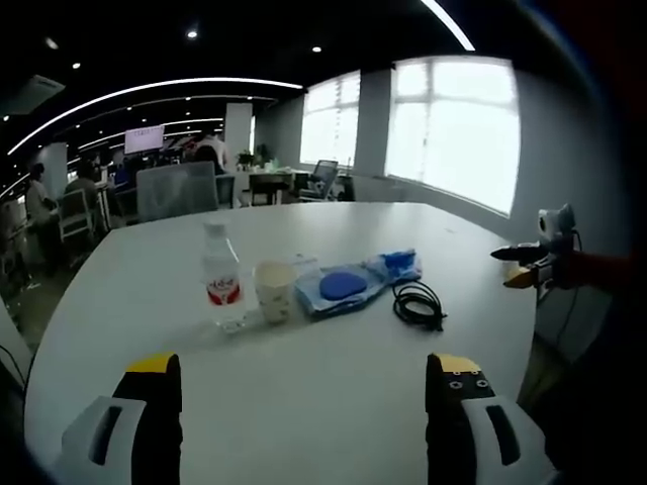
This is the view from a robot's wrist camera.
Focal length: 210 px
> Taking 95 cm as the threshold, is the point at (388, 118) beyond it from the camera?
Yes
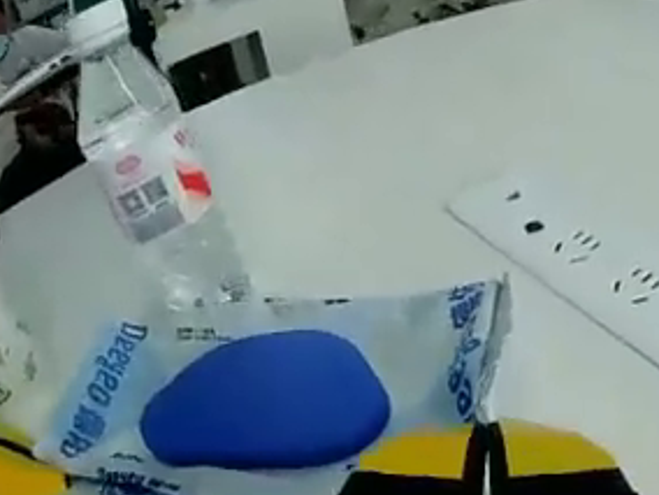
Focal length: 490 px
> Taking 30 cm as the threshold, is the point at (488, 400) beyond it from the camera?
No
